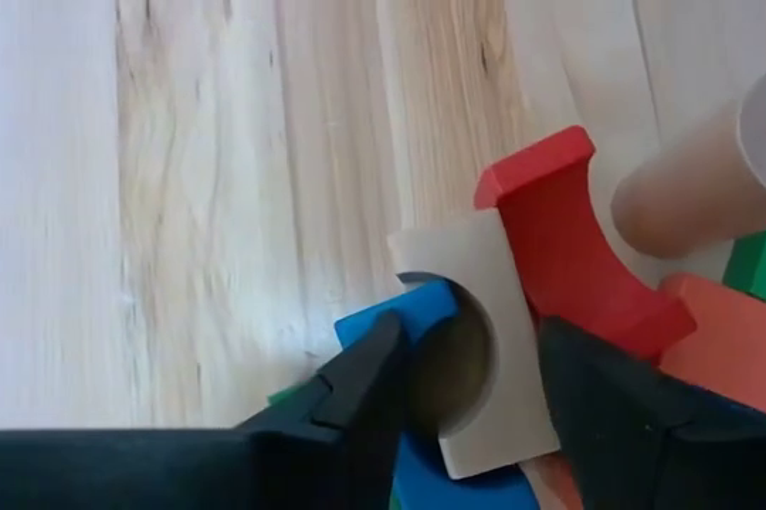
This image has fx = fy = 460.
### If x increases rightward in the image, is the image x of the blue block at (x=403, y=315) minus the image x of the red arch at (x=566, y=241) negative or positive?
Negative.

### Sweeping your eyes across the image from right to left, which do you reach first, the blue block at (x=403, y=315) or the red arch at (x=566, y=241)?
The red arch.

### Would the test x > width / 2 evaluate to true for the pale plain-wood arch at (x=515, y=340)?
Yes.

